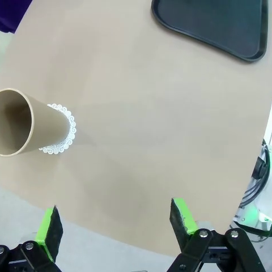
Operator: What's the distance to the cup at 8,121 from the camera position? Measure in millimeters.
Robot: 271 millimeters
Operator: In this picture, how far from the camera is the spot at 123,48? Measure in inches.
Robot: 14.8 inches
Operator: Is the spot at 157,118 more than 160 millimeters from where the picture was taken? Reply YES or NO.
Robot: YES
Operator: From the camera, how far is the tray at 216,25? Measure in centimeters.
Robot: 37.0 centimeters
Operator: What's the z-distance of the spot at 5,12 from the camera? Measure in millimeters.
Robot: 458 millimeters
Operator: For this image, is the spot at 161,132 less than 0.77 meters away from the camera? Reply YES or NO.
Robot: YES
